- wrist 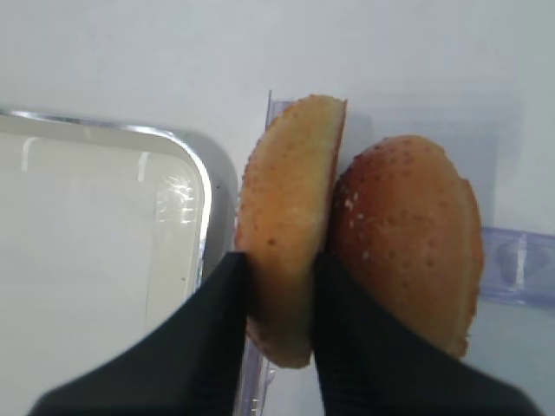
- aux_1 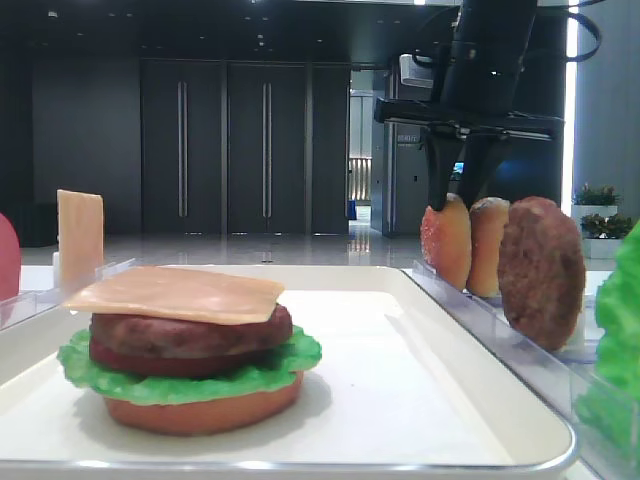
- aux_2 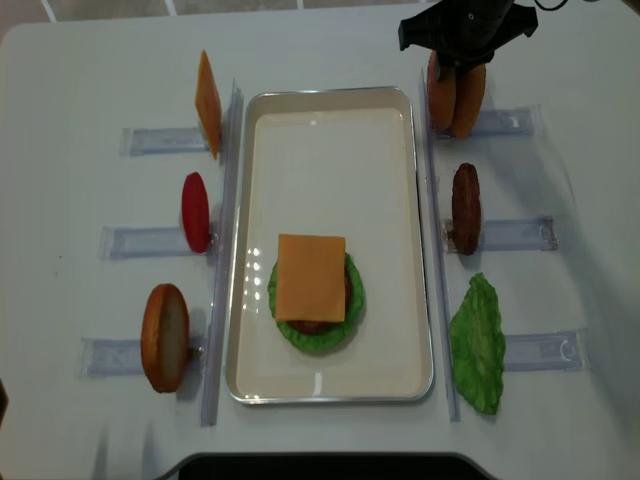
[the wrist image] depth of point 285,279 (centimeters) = 11
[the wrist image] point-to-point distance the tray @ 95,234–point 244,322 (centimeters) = 13
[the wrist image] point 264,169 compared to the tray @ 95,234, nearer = point 264,169
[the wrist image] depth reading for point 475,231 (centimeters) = 12
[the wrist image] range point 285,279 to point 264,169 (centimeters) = 3
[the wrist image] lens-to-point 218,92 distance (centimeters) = 21
